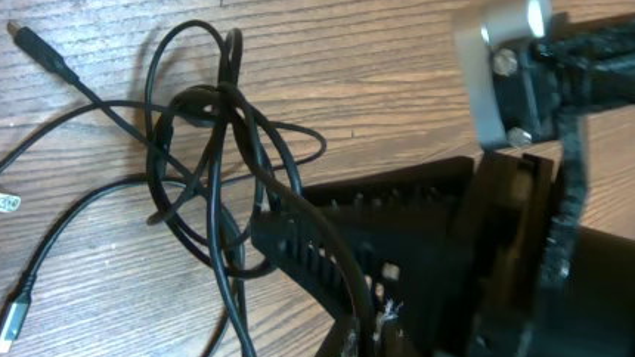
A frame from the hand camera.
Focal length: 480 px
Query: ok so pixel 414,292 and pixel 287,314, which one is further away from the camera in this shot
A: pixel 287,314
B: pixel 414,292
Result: A: pixel 287,314
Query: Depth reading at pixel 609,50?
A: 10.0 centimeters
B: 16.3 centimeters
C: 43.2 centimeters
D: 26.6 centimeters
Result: A: 10.0 centimeters
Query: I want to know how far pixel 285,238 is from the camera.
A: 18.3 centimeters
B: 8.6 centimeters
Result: A: 18.3 centimeters
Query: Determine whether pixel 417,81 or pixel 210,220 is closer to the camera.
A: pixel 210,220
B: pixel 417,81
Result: A: pixel 210,220
